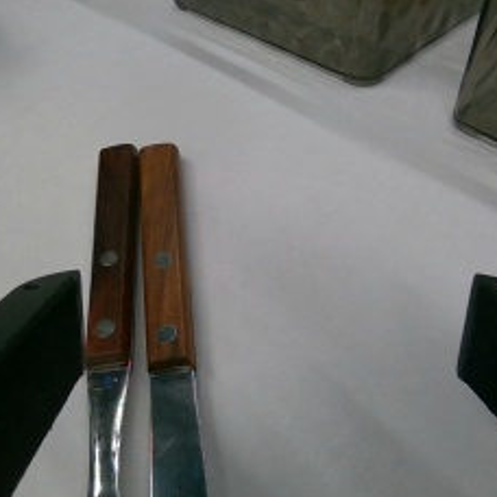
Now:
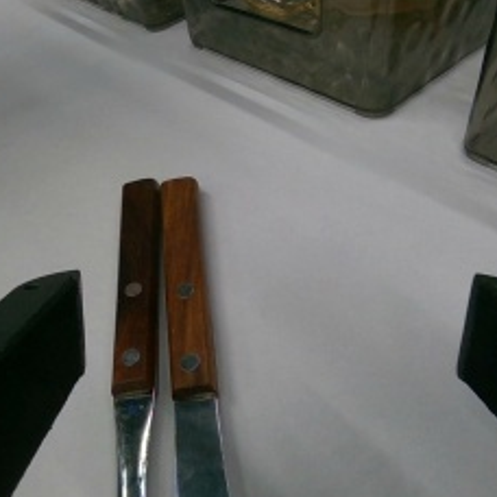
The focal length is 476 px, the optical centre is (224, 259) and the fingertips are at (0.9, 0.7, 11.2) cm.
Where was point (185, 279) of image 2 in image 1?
[163, 248]
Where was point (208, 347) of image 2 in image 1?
[186, 319]
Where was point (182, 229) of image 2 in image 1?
[160, 197]
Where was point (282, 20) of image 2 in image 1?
out of view
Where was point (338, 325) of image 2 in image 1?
[322, 299]
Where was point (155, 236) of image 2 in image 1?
[133, 204]
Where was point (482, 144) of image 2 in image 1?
[472, 116]
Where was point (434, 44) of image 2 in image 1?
[426, 10]
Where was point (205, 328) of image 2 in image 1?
[184, 299]
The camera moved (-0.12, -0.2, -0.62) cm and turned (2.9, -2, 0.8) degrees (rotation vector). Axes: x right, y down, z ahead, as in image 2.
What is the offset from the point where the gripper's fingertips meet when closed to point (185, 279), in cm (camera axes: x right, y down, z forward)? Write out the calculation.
Same point in image 1: (163, 248)
Lens distortion: small
Without the rotation = (163, 248) rotated by (-2.9, 2, -0.8) degrees = (180, 273)
Parallax in y = 273 - 279 = -6 px, too small to triangulate
Depth by eye ≈ 16.2 cm
Right of the camera = (x - centre x) · depth / focal length = (185 - 224) · 16.2 / 476 = -1.3 cm
Down from the camera = (y - centre y) · depth / focal length = (279 - 259) · 16.2 / 476 = 0.7 cm
Offset = (right, down, depth) - fingertips = (-1.3, 0.7, 16.2) - (0.9, 0.7, 11.2) = (-2.2, 0.0, 5.0) cm
Between the fingers? no
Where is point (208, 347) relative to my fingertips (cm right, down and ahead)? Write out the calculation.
Same point in image 1: (186, 319)
Lens distortion: small
Without the rotation = (186, 319) rotated by (-2.9, 2, -0.8) degrees = (203, 344)
Parallax in x = 203 - 208 = -5 px, too small to triangulate
Depth by eye ≈ 14.5 cm
Right of the camera = (x - centre x) · depth / focal length = (208 - 224) · 14.5 / 476 = -0.5 cm
Down from the camera = (y - centre y) · depth / focal length = (347 - 259) · 14.5 / 476 = 2.7 cm
Offset = (right, down, depth) - fingertips = (-0.5, 2.7, 14.5) - (0.9, 0.7, 11.2) = (-1.4, 2.0, 3.3) cm
Between the fingers? no
